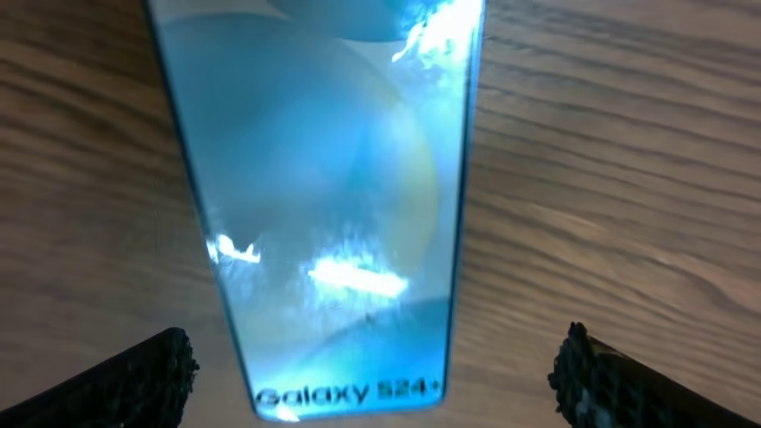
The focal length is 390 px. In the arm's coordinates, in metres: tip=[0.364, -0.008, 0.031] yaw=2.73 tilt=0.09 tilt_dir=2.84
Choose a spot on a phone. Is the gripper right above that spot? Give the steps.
Phone: pixel (324, 87)
Where the gripper would land: (370, 284)
Error right in the image ≈ -0.010 m
Error up in the image ≈ 0.059 m
Image right, in the arm's axes = (cos(yaw), sin(yaw)) = (cos(2.73), sin(2.73)) = (-0.916, 0.400)
Image up, in the arm's axes = (-sin(yaw), cos(yaw)) = (-0.400, -0.916)
Move = error right × image right + error up × image up = -0.010 × (-0.916, 0.400) + 0.059 × (-0.400, -0.916) = (-0.014, -0.058) m
Target = tip + move = (0.364, -0.008) + (-0.014, -0.058) = (0.350, -0.066) m
Distance to move = √((-0.014)² + (-0.058)²) = 0.060 m
Lined up (within 0.02 m)? 0.060 ≥ 0.02, so no
